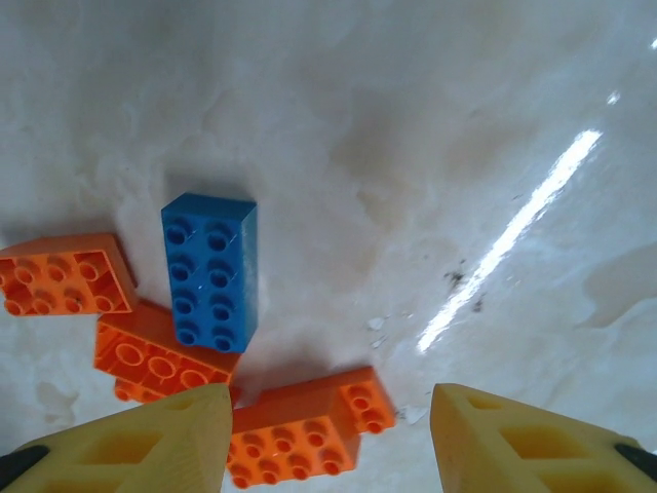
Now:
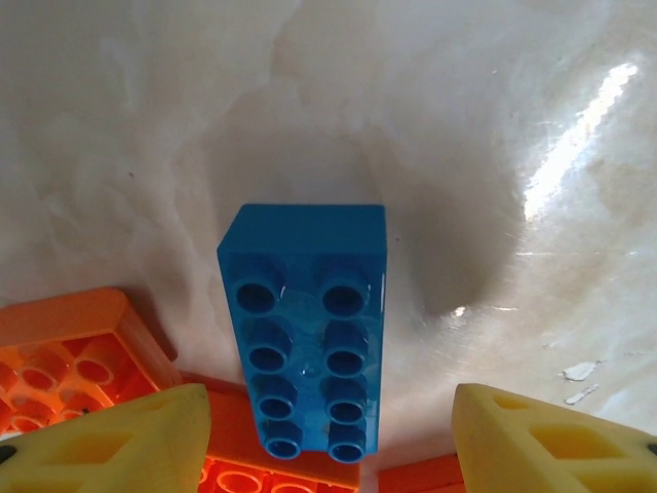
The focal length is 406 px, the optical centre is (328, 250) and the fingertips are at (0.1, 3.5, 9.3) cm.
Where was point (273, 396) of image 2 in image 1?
[182, 298]
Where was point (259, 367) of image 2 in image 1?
[175, 277]
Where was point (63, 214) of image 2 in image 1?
[87, 185]
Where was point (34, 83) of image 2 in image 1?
[86, 117]
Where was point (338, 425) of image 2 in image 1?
[217, 324]
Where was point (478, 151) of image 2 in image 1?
[302, 180]
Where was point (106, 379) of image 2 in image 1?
[93, 277]
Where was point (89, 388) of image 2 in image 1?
[82, 285]
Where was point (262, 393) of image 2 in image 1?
[176, 296]
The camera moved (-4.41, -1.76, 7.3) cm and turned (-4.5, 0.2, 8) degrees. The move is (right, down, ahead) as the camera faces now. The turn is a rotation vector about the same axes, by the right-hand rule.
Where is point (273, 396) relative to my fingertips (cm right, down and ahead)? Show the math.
Same point in image 1: (182, 298)
Lens distortion: small
Without the rotation = (182, 298) rotated by (4.5, -0.2, -8) degrees = (187, 286)
Shift in y = 286 - 396 = -110 px
Pixels from centre = 286 - 250 = 36 px
Depth = (focal length * move down - pixels from centre * move ahead) / shift = (406 * (-1.76) - 36 * 7.3) / (-110) = (-714.56 - 262.8) / (-110) = -977.36 / (-110) = 8.9 cm
Right of the camera = (x - centre x) * depth / focal length = (273 - 328) * 8.9 / 406 = -1.2 cm
Down from the camera = (y - centre y) * depth / focal length = (396 - 250) * 8.9 / 406 = 3.2 cm
From the fingertips = (right, down, depth) - fingertips = (-1.2, 3.2, 8.9) - (0.1, 3.5, 9.3) = (-1.3, -0.3, -0.4) cm
Would the fingertips close on that exact spot? yes
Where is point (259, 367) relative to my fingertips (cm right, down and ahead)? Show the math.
Same point in image 1: (175, 277)
Lens distortion: small
Without the rotation = (175, 277) rotated by (4.5, -0.2, -8) degrees = (177, 266)
Shift in y = 266 - 367 = -101 px
Pixels from centre = 266 - 250 = 16 px
Depth = (focal length * move down - pixels from centre * move ahead) / shift = (406 * (-1.76) - 16 * 7.3) / (-101) = (-714.56 - 116.8) / (-101) = -831.36 / (-101) = 8.2 cm
Right of the camera = (x - centre x) * depth / focal length = (259 - 328) * 8.2 / 406 = -1.4 cm
Down from the camera = (y - centre y) * depth / focal length = (367 - 250) * 8.2 / 406 = 2.4 cm
From the fingertips = (right, down, depth) - fingertips = (-1.4, 2.4, 8.2) - (0.1, 3.5, 9.3) = (-1.5, -1.1, -1.1) cm
Would the fingertips close on that exact spot? maybe
